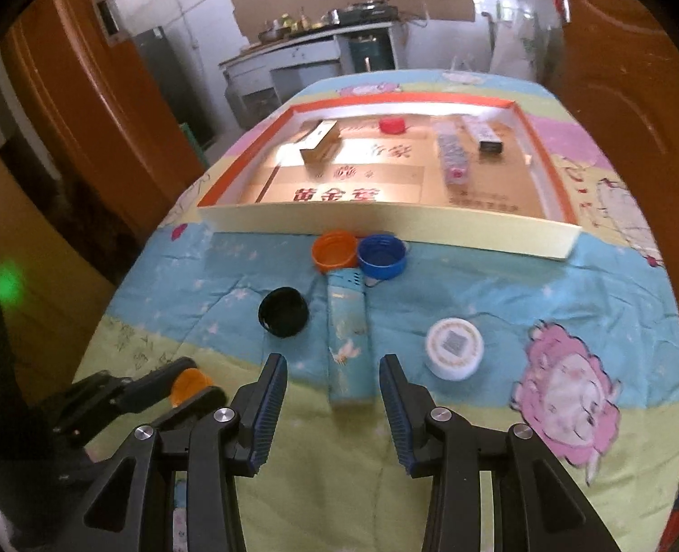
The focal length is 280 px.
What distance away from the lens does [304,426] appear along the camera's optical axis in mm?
129

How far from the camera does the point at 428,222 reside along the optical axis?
16.5 cm

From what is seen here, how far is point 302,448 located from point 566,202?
8.86 inches

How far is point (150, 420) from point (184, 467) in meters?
0.131

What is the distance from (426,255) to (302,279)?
0.083 metres

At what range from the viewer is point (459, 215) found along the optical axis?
6.01 inches

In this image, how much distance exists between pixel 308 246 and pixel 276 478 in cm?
15.6

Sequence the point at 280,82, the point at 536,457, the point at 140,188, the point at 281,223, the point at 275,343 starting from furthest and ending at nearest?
1. the point at 280,82
2. the point at 140,188
3. the point at 281,223
4. the point at 275,343
5. the point at 536,457

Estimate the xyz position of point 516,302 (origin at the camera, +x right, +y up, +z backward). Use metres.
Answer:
(0.103, -0.014, -0.139)

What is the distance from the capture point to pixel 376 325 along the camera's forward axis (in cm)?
15.5

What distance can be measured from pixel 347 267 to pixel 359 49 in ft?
5.844

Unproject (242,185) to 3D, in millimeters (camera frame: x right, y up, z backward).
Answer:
(-103, 98, -276)

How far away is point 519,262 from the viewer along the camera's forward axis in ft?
0.502

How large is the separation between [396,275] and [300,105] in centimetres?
30.8

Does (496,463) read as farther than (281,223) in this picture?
No

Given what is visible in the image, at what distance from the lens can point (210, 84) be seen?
6.762 feet

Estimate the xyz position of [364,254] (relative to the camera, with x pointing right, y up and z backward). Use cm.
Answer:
(1.6, 1.4, -17.5)

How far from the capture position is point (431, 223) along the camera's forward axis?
165mm

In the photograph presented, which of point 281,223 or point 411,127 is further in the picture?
point 411,127

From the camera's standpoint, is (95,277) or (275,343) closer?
(275,343)

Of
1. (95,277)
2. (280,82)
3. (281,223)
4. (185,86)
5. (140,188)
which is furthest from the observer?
(185,86)

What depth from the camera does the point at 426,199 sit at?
0.206 m

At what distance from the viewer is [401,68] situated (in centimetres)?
134.0
